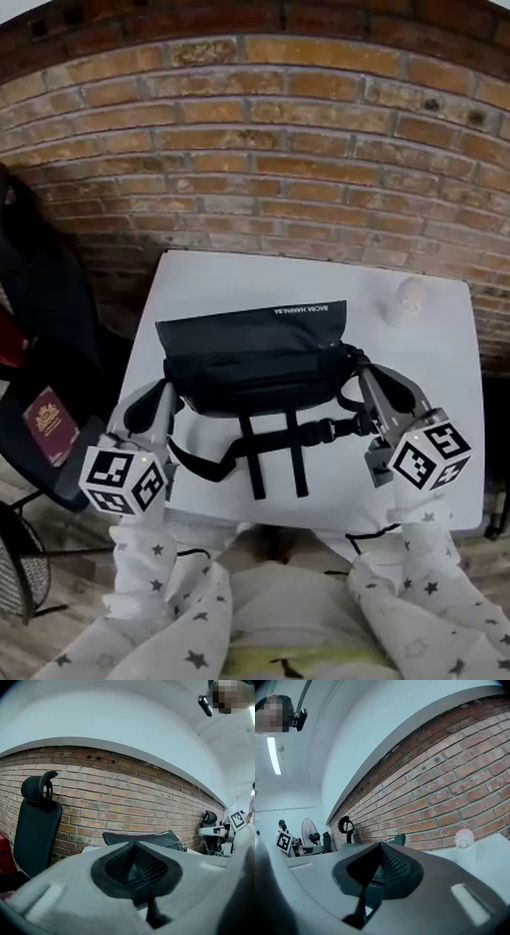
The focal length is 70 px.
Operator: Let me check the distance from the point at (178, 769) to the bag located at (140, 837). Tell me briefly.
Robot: Approximately 641 mm.
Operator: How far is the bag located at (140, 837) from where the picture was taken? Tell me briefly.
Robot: Looks like 233 mm.
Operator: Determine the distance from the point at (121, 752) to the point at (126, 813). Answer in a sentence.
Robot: I get 447 mm.
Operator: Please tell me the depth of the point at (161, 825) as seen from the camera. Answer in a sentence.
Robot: It's 588 mm away.
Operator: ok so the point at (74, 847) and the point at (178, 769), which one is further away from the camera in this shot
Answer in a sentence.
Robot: The point at (178, 769) is farther.
